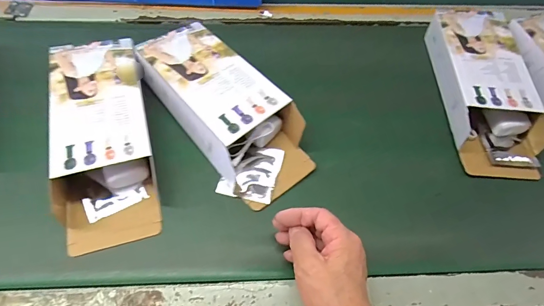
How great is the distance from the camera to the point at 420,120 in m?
0.51

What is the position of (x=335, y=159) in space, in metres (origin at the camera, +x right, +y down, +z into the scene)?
(0.103, 0.011, 0.565)

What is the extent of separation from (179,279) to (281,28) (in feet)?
1.34

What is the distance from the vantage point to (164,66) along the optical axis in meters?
0.42

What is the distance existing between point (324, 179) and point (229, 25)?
291 millimetres

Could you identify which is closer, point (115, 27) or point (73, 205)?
point (73, 205)

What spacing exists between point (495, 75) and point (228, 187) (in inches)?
14.49

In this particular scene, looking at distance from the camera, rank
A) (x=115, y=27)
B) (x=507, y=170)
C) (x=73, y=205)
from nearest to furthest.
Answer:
(x=73, y=205) < (x=507, y=170) < (x=115, y=27)

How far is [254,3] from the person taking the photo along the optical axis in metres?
0.56

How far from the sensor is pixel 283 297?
33.4 cm

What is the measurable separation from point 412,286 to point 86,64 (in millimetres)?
442

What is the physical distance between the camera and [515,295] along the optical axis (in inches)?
13.43

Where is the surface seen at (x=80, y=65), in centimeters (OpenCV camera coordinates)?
(-23.1, -10.6, 42.0)

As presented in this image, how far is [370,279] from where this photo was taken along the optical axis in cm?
34.2

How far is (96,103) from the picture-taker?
396mm

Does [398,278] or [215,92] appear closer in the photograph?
[398,278]

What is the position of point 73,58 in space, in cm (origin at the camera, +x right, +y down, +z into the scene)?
(-24.0, -11.4, 42.3)

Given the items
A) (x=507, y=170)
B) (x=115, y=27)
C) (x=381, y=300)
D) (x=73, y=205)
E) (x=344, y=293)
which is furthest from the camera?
(x=115, y=27)

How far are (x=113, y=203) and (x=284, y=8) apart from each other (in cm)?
40.0

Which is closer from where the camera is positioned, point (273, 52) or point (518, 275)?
point (518, 275)

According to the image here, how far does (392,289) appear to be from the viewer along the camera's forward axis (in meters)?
0.34

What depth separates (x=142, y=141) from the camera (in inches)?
14.58

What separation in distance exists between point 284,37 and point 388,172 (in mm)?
271
